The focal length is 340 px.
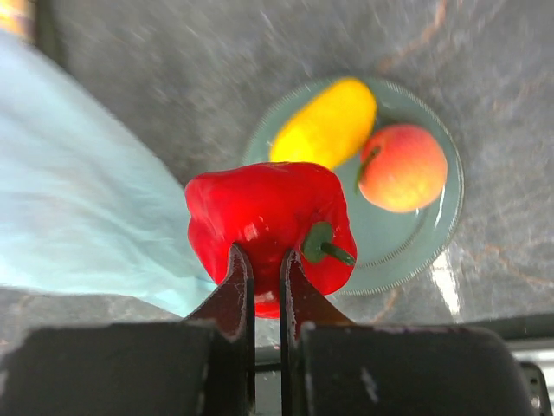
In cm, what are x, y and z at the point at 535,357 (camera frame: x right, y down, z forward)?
(26.3, 15.0, 33.9)

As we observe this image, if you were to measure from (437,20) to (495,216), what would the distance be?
18.9 cm

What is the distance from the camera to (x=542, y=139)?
298mm

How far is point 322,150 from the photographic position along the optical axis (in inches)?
11.46

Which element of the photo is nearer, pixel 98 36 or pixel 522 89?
pixel 522 89

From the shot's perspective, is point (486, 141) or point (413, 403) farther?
point (486, 141)

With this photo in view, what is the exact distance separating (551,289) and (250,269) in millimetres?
347

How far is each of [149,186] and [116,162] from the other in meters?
0.041

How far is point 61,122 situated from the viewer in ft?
0.657

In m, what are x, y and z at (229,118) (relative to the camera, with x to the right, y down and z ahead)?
(-0.051, -0.101, 0.378)

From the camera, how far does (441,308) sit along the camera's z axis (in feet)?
1.172

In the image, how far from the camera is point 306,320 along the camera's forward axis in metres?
0.076

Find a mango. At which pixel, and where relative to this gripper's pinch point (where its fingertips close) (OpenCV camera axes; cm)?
(325, 126), offset (4.3, -8.9, 13.1)

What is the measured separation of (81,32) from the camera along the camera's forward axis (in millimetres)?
408

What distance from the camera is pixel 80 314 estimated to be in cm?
52.0

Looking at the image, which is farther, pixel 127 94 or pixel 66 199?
pixel 127 94

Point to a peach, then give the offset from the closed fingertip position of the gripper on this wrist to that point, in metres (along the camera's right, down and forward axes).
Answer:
[402,168], offset (0.101, -0.052, 0.112)

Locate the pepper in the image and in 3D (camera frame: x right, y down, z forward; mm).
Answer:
(260, 217), at (-6, 3, 137)

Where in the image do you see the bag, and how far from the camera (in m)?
(78, 217), 0.223 m

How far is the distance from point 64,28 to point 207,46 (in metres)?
0.198

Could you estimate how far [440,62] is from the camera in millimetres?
307
